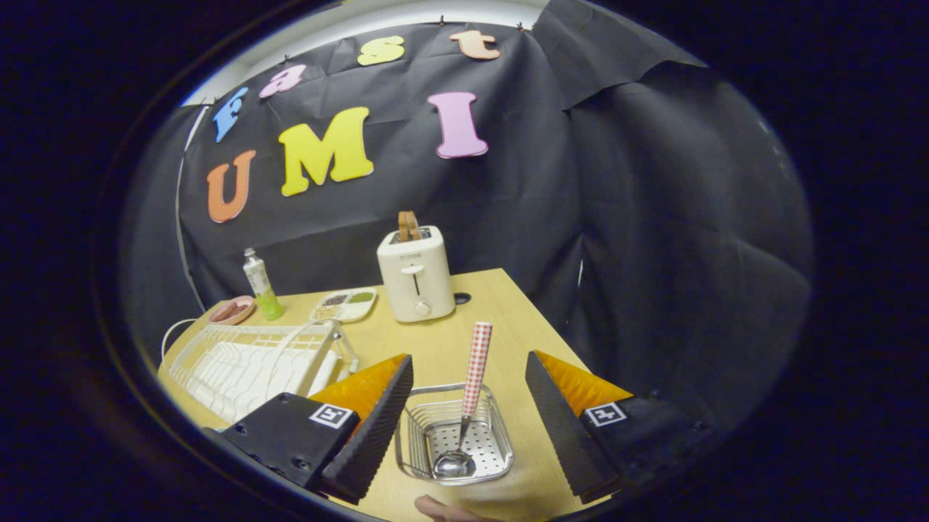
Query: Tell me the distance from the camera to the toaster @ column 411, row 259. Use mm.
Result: About 381 millimeters from the camera.
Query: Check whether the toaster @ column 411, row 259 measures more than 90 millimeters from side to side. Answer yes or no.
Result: yes
